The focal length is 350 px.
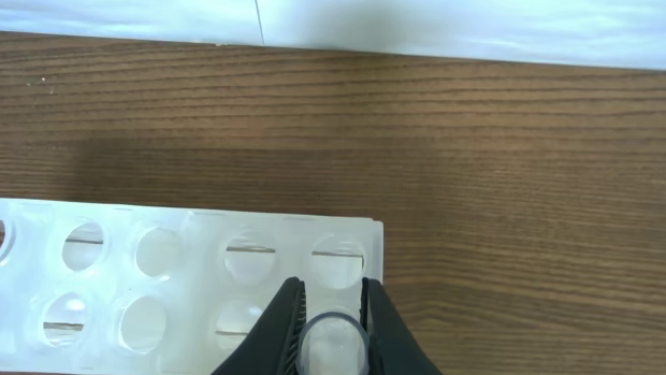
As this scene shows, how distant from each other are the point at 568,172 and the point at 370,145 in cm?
13.5

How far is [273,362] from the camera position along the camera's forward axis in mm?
64

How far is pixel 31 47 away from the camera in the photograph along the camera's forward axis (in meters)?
0.249

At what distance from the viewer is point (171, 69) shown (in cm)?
24.7

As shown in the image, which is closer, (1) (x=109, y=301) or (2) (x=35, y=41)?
(1) (x=109, y=301)

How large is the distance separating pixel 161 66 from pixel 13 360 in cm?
19.7

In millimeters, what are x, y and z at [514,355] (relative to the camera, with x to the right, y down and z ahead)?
(104, 96, 199)

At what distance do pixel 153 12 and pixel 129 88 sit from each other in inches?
2.08

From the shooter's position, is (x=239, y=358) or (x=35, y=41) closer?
(x=239, y=358)

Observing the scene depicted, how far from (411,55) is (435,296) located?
0.170 meters

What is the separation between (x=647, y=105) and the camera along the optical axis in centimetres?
25.4

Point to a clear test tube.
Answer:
(333, 350)

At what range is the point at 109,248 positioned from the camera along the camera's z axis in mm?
117

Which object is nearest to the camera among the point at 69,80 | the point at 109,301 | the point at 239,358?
the point at 239,358

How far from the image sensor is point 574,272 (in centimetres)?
21.5

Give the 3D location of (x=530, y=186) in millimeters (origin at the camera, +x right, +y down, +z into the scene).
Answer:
(130, -1, 231)

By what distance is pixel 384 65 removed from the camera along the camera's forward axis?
0.256 metres

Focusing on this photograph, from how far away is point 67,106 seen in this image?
0.774 feet
